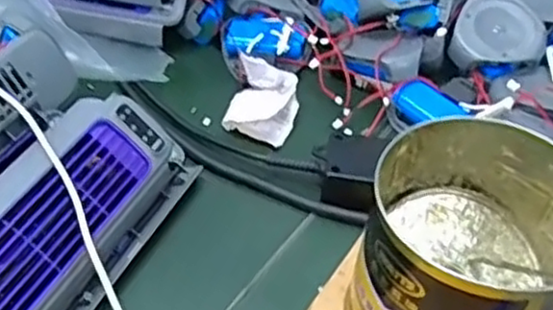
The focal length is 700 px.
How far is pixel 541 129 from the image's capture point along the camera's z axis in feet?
1.80

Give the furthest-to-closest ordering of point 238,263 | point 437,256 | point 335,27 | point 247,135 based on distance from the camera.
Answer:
point 335,27 → point 247,135 → point 238,263 → point 437,256

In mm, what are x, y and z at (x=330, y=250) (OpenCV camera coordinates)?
(37, 66, 485)

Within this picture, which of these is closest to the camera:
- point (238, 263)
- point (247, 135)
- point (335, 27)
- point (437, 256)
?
point (437, 256)

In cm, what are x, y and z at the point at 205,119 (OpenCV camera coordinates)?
(-5.7, -2.9, 56.8)

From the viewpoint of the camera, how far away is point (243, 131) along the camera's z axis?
55.4cm

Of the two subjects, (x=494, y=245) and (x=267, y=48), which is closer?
(x=494, y=245)

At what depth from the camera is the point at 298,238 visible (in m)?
0.49

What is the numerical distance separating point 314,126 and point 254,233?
119 mm

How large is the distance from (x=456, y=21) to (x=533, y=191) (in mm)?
222

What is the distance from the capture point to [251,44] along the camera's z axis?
598 mm

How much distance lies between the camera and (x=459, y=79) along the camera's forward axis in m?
0.59

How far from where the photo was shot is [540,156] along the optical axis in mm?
406

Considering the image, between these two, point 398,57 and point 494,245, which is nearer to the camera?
point 494,245

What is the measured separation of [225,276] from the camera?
0.47m

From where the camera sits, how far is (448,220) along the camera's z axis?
43.7 centimetres

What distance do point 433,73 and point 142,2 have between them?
0.26m

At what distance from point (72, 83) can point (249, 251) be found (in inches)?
7.39

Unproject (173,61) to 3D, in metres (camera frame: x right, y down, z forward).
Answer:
(-0.089, -0.080, 0.610)

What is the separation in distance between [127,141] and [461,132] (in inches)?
8.49

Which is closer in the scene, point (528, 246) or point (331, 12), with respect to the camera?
point (528, 246)

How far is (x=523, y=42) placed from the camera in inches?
23.36

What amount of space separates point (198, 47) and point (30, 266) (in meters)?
0.28
